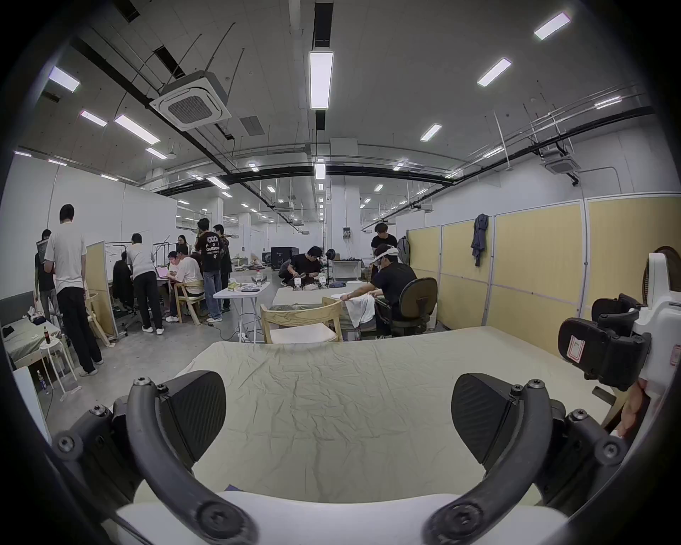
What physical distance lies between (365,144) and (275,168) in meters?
3.464

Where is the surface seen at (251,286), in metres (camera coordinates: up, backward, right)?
(-0.129, -1.836, -0.863)

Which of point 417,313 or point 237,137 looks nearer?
point 417,313

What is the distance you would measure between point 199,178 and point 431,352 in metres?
7.934

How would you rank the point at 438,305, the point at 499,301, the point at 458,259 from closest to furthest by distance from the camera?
the point at 499,301 < the point at 458,259 < the point at 438,305

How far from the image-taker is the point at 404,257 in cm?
341.4

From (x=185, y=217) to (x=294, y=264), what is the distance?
232.86 inches

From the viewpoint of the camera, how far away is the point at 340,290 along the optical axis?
2834 mm

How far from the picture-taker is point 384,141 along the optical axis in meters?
6.441

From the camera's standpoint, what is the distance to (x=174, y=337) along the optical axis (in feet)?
6.827

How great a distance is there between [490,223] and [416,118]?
538.7 cm

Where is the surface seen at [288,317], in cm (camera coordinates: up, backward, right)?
(-25.4, -111.6, -30.1)

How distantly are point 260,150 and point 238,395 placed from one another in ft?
25.586

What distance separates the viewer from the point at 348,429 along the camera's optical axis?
0.532 meters

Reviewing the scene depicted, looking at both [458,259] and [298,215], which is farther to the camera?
[298,215]

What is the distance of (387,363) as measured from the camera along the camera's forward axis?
0.941 m

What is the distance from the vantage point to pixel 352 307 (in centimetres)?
222.9

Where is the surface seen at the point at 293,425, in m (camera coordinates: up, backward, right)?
(-0.511, -0.544, -0.157)

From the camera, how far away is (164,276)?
8.374 feet

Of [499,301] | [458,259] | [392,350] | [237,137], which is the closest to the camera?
[392,350]

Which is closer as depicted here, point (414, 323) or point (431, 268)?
point (414, 323)

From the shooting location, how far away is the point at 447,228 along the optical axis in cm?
238.1

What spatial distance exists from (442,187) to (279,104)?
659.3cm
